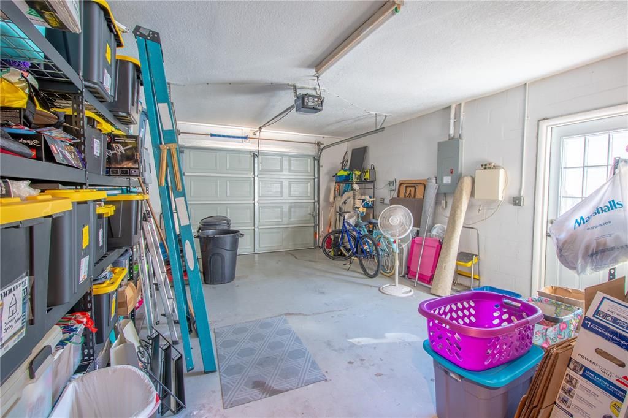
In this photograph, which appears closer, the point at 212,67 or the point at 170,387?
the point at 170,387

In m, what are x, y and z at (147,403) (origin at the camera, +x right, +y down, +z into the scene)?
(-0.58, 0.68, 0.96)

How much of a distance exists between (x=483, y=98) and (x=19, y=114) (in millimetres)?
4186

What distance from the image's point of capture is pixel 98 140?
1340mm

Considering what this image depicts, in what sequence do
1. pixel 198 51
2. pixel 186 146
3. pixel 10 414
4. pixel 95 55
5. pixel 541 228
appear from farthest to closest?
pixel 186 146
pixel 541 228
pixel 198 51
pixel 95 55
pixel 10 414

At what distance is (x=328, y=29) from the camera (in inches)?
81.7

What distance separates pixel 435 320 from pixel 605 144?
276cm

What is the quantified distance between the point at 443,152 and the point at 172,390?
400 cm

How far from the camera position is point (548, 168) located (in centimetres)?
292

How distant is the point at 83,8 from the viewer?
1135mm

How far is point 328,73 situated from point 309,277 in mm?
2819

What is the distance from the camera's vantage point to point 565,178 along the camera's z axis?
2.85 metres

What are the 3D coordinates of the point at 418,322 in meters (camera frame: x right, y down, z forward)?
(1.04, 1.13, 2.73)

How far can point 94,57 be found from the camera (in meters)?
1.17

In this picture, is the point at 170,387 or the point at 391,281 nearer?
the point at 170,387

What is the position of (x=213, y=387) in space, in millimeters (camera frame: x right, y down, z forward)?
(-677, 1202, 1846)

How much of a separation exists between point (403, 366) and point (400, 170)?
3515 millimetres

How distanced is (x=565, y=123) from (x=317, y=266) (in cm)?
372

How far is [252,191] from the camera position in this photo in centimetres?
568

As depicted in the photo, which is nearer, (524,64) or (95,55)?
(95,55)

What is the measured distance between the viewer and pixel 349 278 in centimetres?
417

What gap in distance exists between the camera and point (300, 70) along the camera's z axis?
9.12 feet

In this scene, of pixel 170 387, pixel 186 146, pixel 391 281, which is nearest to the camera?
pixel 170 387
